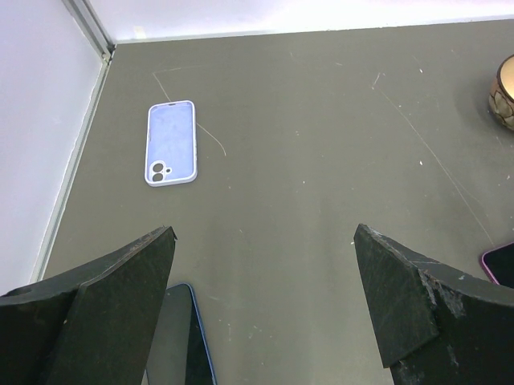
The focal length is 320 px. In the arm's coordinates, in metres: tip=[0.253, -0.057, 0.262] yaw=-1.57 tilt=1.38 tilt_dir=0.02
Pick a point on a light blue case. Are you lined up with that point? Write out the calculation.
Light blue case: pixel (170, 143)
Where the gripper would land, going straight down: (278, 313)
Offset right in the picture: about -0.163 m
Offset up in the picture: about 0.248 m
Picture right, in the arm's axes = (cos(yaw), sin(yaw)) = (cos(-1.57), sin(-1.57)) = (0.001, -1.000)
Picture up, in the arm's axes = (-sin(yaw), cos(yaw)) = (1.000, 0.001)
Move = offset right * picture right + offset up * picture up = -0.163 * (0.001, -1.000) + 0.248 * (1.000, 0.001) = (0.248, 0.163) m
Target = tip + move = (0.253, -0.057) + (0.248, 0.163) = (0.501, 0.106) m
Length of the move = sqrt(0.248^2 + 0.163^2) = 0.297 m
Lined up (within 0.02 m)? 0.297 >= 0.02, so no
